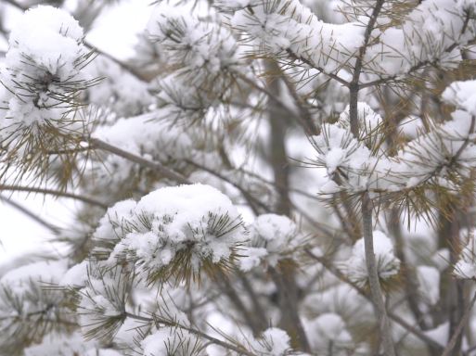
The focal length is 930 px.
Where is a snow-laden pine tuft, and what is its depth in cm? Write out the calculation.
Location: (176, 231)
Opposite edges: (98, 235), (243, 227)
Apparent span = √((243 - 98)² + (235 - 227)²) = 145 px
Real span ≈ 16.4 cm
Depth = focal length · real span / apparent span = 930 · 16.4 / 145 = 105.2 cm
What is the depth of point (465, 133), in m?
1.007
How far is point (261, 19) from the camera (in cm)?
113.6
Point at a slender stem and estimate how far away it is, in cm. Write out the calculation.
Location: (137, 159)
Opposite edges: (84, 138), (190, 183)
Apparent span = √((190 - 84)² + (183 - 138)²) = 115 px
Real span ≈ 16.4 cm
Depth = focal length · real span / apparent span = 930 · 16.4 / 115 = 132.6 cm
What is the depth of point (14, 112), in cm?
108.7
